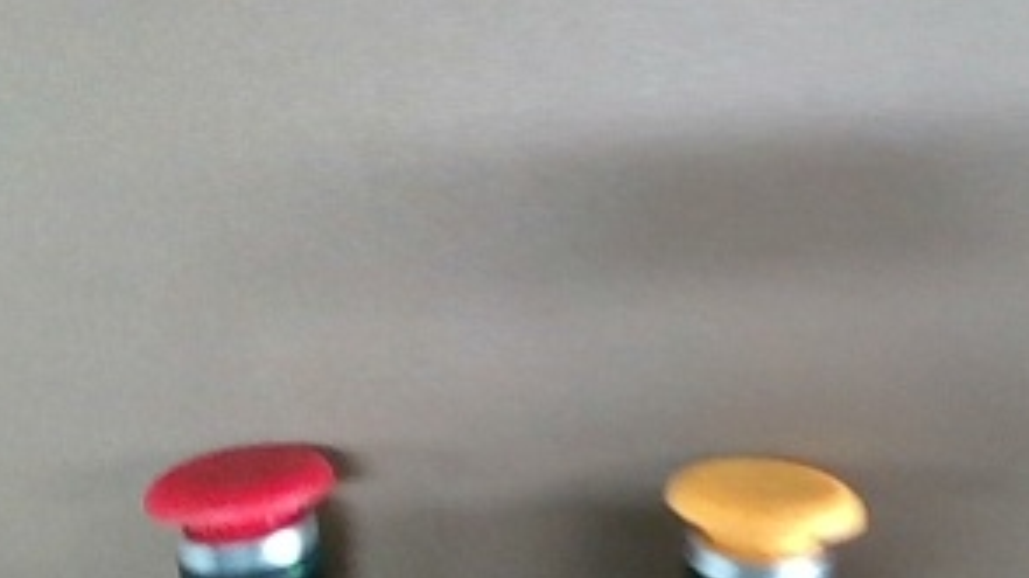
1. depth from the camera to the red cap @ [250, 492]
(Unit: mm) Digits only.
280
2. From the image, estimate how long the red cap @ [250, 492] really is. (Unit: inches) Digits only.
1.5
